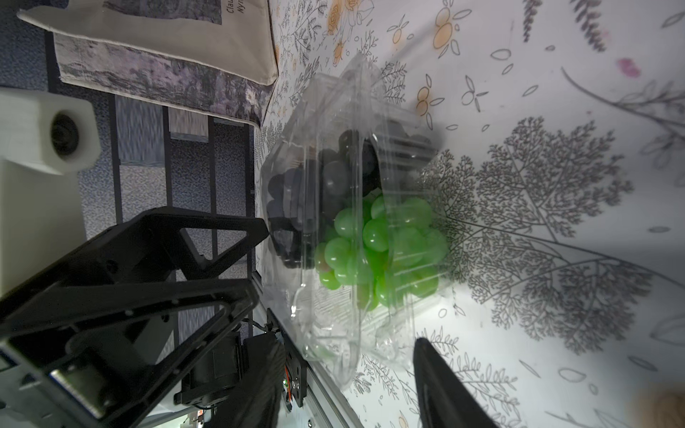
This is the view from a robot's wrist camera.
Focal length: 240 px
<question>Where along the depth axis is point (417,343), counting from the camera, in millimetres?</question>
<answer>91</answer>
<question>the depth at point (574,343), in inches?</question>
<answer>3.7</answer>
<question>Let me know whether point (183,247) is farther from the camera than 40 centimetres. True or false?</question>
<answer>False.</answer>
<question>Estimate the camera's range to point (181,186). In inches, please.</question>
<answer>23.2</answer>
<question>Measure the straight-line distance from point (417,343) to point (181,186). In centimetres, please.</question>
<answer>66.9</answer>
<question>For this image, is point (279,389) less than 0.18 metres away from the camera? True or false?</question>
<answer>True.</answer>
